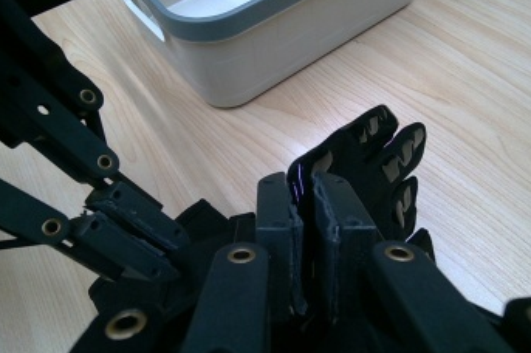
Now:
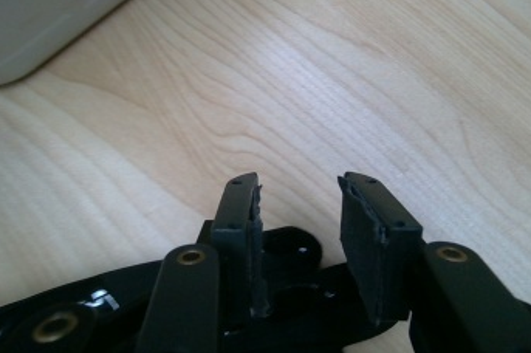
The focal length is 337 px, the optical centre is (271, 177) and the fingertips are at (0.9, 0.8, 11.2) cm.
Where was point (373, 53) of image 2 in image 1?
[444, 102]
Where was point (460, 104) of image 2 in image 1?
[497, 128]
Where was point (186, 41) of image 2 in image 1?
[335, 92]
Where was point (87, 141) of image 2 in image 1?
[280, 137]
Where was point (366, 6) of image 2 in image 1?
[436, 80]
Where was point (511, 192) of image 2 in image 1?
out of view
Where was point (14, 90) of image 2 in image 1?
[235, 111]
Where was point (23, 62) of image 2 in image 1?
[246, 97]
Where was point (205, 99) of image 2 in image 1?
[349, 120]
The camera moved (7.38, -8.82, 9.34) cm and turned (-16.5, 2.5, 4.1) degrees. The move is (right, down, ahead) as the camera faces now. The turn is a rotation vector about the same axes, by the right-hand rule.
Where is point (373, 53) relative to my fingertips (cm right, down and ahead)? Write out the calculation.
Match in image 1: (444, 102)
Lens distortion: small
Corrected for the turn = (444, 102) rotated by (16.5, -2.5, -4.1) degrees = (435, -21)
Shift in y = -21 - 53 = -74 px
Pixels from centre = -21 - 177 = -198 px
Depth = (focal length · move down - pixels from centre · move ahead) / shift = (337 · (-8.82) - (-198) · 9.34) / (-74) = (-2972.34 - (-1849.32)) / (-74) = -1123.02 / (-74) = 15.2 cm
Right of the camera = (x - centre x) · depth / focal length = (373 - 271) · 15.2 / 337 = 4.6 cm
Down from the camera = (y - centre y) · depth / focal length = (53 - 177) · 15.2 / 337 = -5.6 cm
Offset = (right, down, depth) - fingertips = (4.6, -5.6, 15.2) - (0.9, 0.8, 11.2) = (3.7, -6.4, 4.0) cm
If I closed now, would that point be between the fingertips? no
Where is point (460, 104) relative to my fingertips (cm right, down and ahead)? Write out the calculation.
Match in image 1: (497, 128)
Lens distortion: small
Corrected for the turn = (497, 128) rotated by (16.5, -2.5, -4.1) degrees = (489, 7)
Shift in y = 7 - 104 = -97 px
Pixels from centre = 7 - 177 = -170 px
Depth = (focal length · move down - pixels from centre · move ahead) / shift = (337 · (-8.82) - (-170) · 9.34) / (-97) = (-2972.34 - (-1587.8)) / (-97) = -1384.54 / (-97) = 14.3 cm
Right of the camera = (x - centre x) · depth / focal length = (460 - 271) · 14.3 / 337 = 8.0 cm
Down from the camera = (y - centre y) · depth / focal length = (104 - 177) · 14.3 / 337 = -3.1 cm
Offset = (right, down, depth) - fingertips = (8.0, -3.1, 14.3) - (0.9, 0.8, 11.2) = (7.1, -3.9, 3.1) cm
If I closed now, would that point be between the fingertips? no
